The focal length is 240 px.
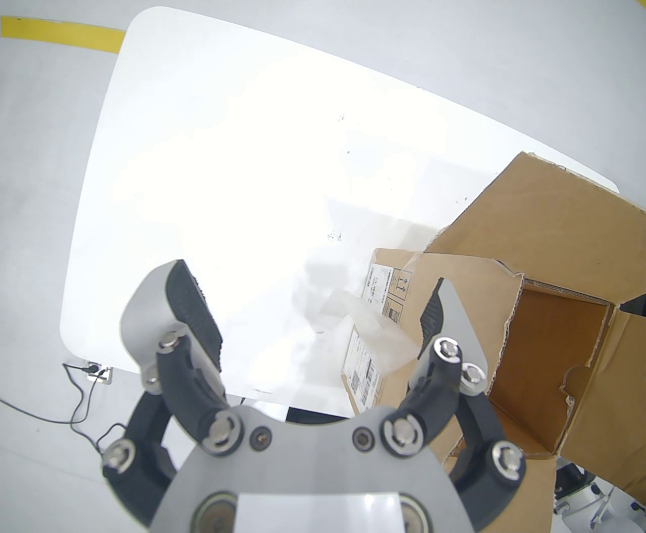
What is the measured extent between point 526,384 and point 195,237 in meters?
0.600

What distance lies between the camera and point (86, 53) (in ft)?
2.775

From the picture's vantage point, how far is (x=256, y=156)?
1.241 ft

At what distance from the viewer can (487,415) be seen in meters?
0.075

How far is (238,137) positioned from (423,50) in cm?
111.2

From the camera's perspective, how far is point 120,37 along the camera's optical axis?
84.5 cm

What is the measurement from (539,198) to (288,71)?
386 mm

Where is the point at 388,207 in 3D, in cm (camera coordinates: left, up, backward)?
(-12.7, 10.4, -40.8)

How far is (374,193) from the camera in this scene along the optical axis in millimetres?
403

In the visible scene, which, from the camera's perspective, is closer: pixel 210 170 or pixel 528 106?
pixel 210 170

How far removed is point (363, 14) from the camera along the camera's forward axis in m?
0.926

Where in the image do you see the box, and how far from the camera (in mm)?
[554, 242], 214 mm

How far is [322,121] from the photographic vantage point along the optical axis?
0.382m

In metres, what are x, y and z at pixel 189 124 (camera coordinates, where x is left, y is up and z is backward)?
(0.194, 0.224, -0.363)

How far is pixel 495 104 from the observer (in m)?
1.034

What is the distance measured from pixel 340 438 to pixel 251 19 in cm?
134.1

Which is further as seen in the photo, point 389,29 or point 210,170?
point 389,29

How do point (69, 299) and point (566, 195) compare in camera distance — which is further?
point (69, 299)
